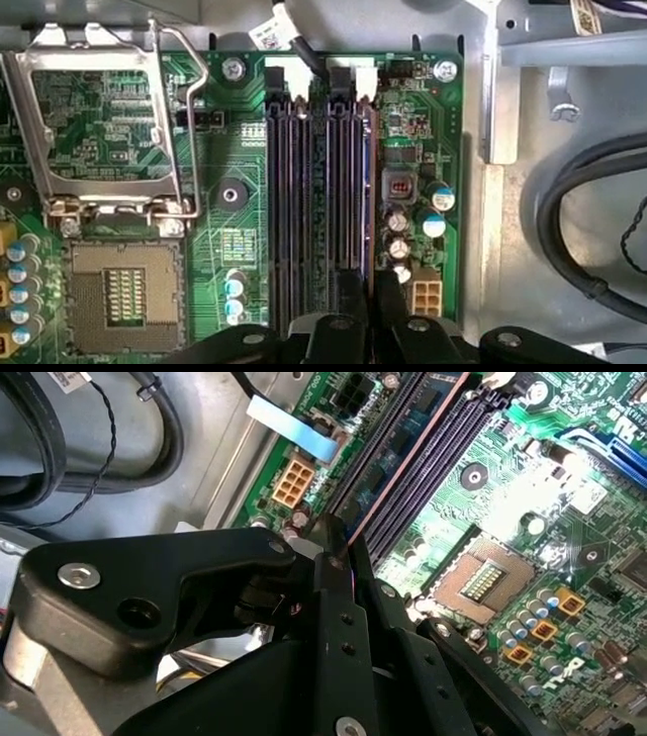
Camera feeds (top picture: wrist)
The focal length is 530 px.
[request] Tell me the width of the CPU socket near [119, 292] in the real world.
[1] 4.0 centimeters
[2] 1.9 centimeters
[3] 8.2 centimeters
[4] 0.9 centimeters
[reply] [1]
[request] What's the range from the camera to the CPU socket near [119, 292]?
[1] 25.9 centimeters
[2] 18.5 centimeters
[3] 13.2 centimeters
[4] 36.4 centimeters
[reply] [2]
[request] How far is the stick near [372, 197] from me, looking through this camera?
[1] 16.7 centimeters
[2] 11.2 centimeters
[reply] [1]
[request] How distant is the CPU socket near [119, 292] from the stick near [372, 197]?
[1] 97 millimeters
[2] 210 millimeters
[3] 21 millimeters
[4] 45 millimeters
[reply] [1]
